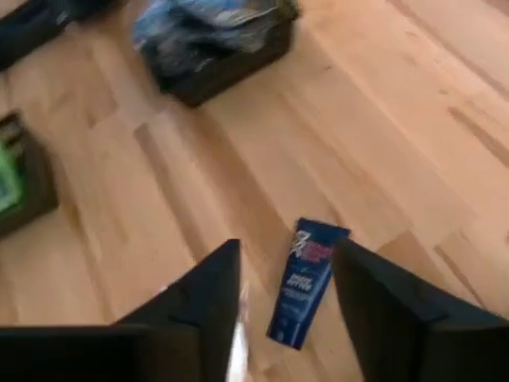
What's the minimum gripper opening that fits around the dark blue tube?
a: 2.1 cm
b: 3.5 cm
b
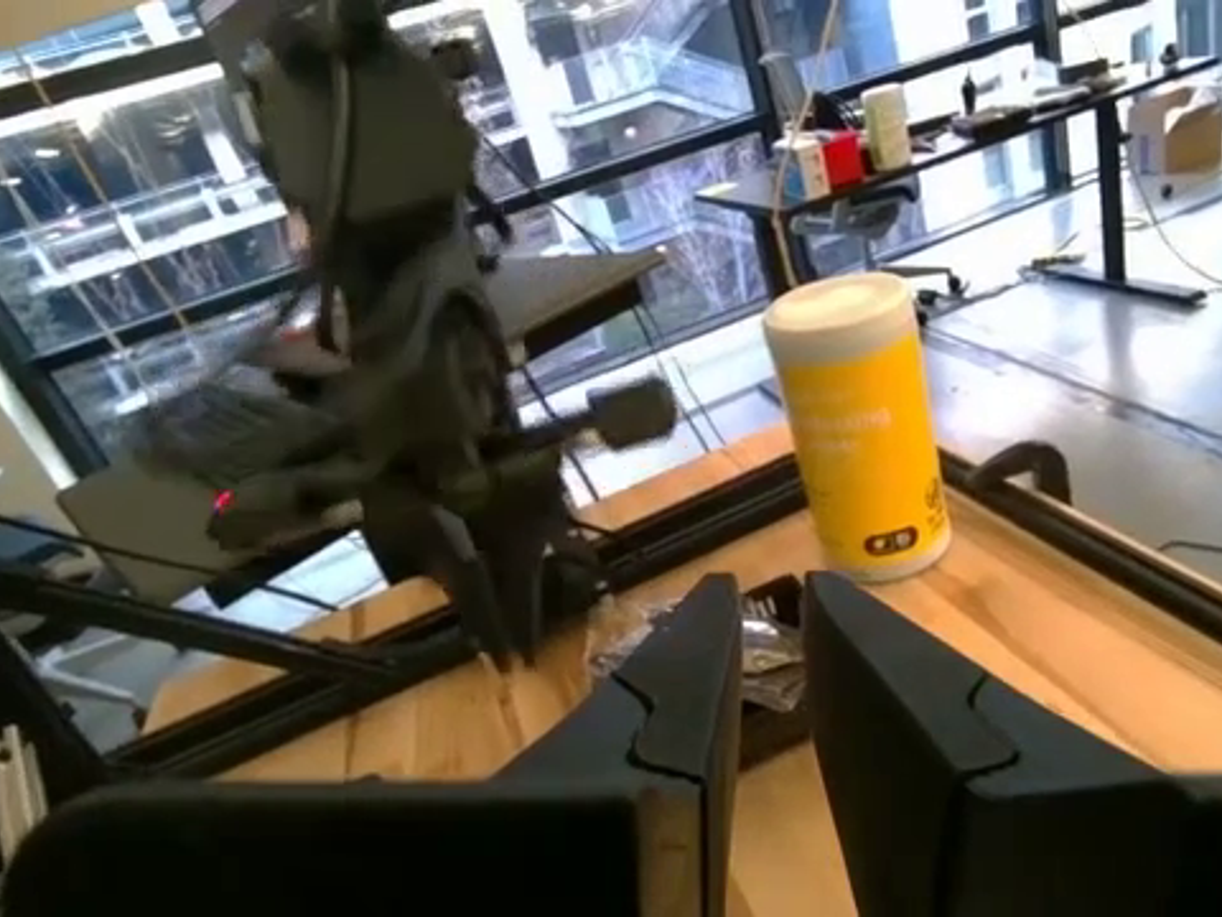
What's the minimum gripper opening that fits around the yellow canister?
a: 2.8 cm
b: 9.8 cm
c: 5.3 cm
b
